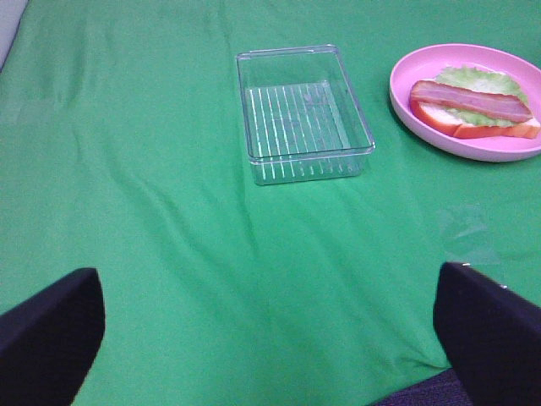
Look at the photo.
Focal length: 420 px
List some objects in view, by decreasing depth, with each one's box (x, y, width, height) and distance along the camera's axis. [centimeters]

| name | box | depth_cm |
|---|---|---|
| pink plate | [390, 43, 151, 119] | 57.7 |
| green lettuce leaf | [435, 66, 92, 60] | 53.7 |
| clear plastic container | [236, 45, 139, 140] | 52.9 |
| bacon strip | [410, 80, 123, 43] | 49.9 |
| bread slice | [410, 100, 131, 39] | 49.6 |

